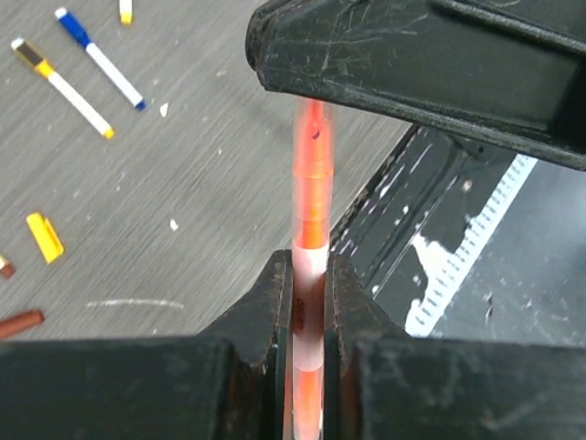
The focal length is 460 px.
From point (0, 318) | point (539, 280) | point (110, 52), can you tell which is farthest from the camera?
point (539, 280)

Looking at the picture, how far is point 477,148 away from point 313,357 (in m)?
0.410

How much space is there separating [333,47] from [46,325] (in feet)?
1.244

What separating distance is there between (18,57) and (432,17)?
0.423 metres

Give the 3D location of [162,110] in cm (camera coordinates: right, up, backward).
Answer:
(-11.9, 10.1, -42.4)

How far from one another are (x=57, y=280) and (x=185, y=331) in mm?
114

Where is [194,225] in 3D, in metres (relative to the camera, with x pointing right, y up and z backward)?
(-0.088, -0.005, -0.418)

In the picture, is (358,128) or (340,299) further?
(358,128)

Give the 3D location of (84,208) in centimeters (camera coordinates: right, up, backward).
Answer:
(-17.9, 1.0, -40.1)

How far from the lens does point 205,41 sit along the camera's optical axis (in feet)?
1.443

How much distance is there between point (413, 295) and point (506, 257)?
115 millimetres

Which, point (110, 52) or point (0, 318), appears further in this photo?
point (110, 52)

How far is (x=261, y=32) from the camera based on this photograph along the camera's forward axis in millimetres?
94

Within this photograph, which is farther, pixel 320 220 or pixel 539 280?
pixel 539 280

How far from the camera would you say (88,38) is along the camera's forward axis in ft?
1.351

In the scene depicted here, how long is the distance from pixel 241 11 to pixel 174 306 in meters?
0.290

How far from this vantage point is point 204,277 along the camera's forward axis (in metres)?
0.414

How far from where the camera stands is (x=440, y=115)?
103mm

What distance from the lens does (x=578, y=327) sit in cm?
48.1

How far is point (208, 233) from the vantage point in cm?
41.9

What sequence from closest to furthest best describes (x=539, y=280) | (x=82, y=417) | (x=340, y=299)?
(x=82, y=417), (x=340, y=299), (x=539, y=280)

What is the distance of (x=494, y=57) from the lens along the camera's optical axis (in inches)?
3.93

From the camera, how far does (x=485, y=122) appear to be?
0.351 ft
